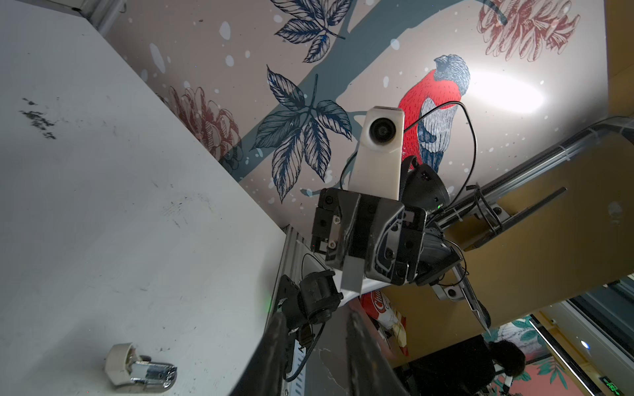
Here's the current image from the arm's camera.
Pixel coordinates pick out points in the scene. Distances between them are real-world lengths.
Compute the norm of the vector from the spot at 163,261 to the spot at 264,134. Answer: 40.4 cm
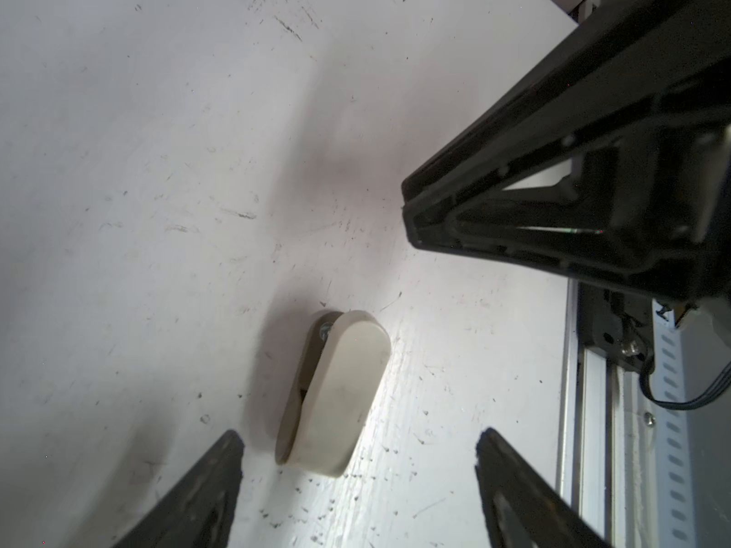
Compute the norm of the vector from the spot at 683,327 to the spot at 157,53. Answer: 44.3 cm
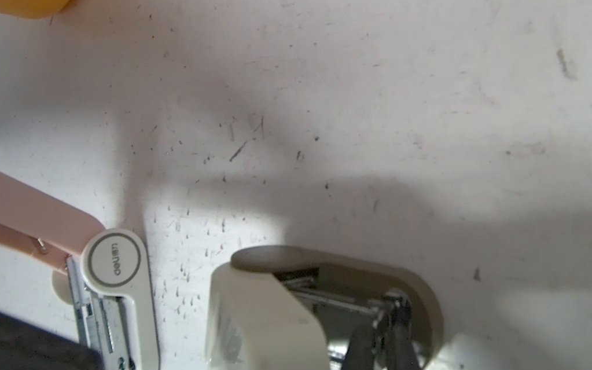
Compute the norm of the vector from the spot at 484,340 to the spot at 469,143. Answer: 5.0 cm
